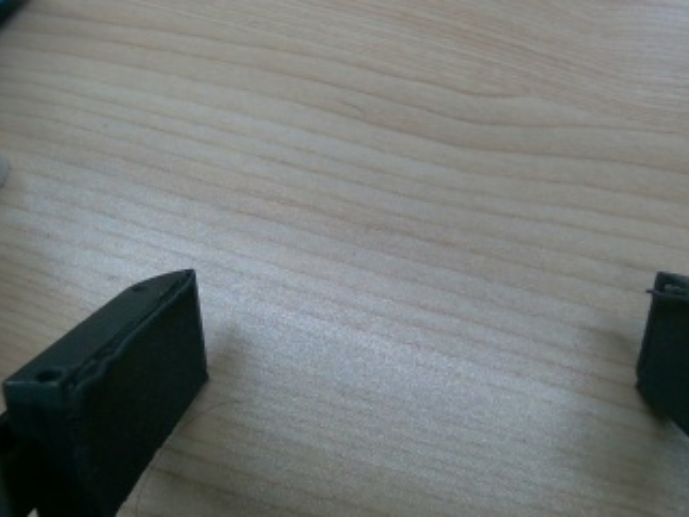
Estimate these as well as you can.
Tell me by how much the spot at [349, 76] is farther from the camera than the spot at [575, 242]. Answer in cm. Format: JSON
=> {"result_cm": 2.6}
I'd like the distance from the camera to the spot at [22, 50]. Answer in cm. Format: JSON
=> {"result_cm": 14.5}
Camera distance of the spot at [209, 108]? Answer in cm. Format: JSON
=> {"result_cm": 13.0}
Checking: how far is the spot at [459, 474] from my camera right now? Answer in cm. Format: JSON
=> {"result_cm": 8.8}
